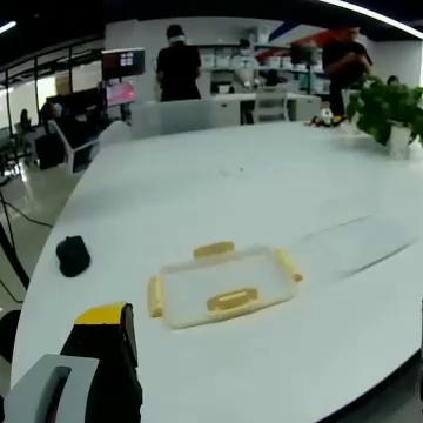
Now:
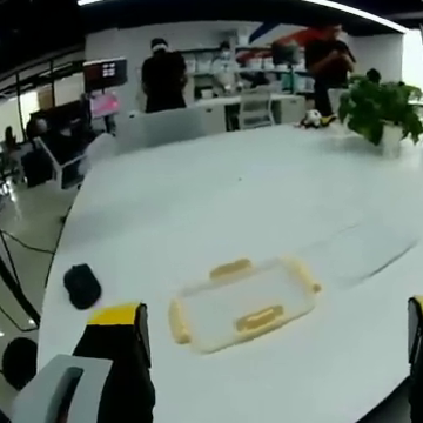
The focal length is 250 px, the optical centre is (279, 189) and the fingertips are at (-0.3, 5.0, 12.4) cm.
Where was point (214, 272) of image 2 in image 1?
[197, 251]
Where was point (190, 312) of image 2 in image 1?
[167, 288]
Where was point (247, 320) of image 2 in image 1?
[219, 300]
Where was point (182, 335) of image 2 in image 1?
[156, 309]
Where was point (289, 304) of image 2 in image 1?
[266, 290]
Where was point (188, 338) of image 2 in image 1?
[161, 313]
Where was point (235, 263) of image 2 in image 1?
[217, 245]
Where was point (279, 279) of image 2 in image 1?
[261, 265]
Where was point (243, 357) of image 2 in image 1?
[217, 337]
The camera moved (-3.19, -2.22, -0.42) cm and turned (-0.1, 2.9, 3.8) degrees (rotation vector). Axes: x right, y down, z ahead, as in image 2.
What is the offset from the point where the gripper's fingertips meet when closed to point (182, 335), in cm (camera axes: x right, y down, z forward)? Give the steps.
Same point in image 1: (156, 309)
Lens distortion: too large to triangulate
Depth by eye ≈ 25.2 cm
Right of the camera ≈ -11.8 cm
Down from the camera ≈ 17.9 cm
Offset = (right, down, depth) - fingertips = (-11.8, 17.9, 25.2) - (-0.3, 5.0, 12.4) = (-11.5, 12.9, 12.8) cm
Between the fingers? no
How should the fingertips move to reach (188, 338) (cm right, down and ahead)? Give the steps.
Same point in image 1: (161, 313)
Lens distortion: noticeable, but triangulation still works here
Without the rotation = (161, 313) rotated by (0.1, -2.9, -3.8) degrees = (154, 324)
Parallax in x = 154 - 188 = -34 px
Pixels from centre = 154 - 279 = -125 px
Depth = (focal length · move right - pixels from centre · move ahead) / parallax = (250 · (-3.19) - (-125) · (-0.42)) / (-34) = (-797.5 - 52.5) / (-34) = -850 / (-34) = 25.0 cm
Right of the camera ≈ -11.0 cm
Down from the camera ≈ 18.2 cm
Offset = (right, down, depth) - fingertips = (-11.0, 18.2, 25.0) - (-0.3, 5.0, 12.4) = (-10.7, 13.2, 12.6) cm
Between the fingers? no
